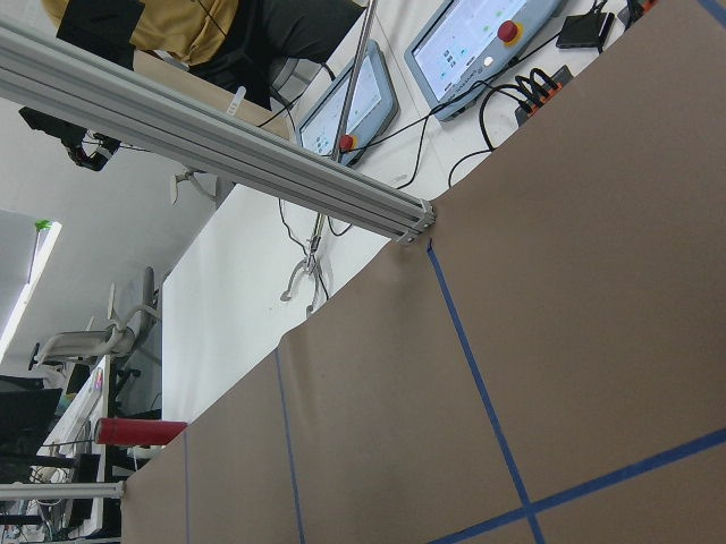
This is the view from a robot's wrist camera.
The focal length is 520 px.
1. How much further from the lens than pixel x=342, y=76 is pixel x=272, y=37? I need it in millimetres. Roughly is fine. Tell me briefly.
Relative to pixel x=342, y=76, pixel x=272, y=37 is further back by 323 mm.
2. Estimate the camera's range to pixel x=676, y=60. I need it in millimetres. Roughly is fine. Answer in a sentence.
From the look of it, pixel x=676, y=60 is 518 mm from the camera.
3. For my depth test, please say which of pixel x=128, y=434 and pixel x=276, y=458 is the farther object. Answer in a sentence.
Of pixel x=128, y=434 and pixel x=276, y=458, the more distant from the viewpoint is pixel x=128, y=434.
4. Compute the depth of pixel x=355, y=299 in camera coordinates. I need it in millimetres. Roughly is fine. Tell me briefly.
Pixel x=355, y=299 has a depth from the camera of 825 mm.
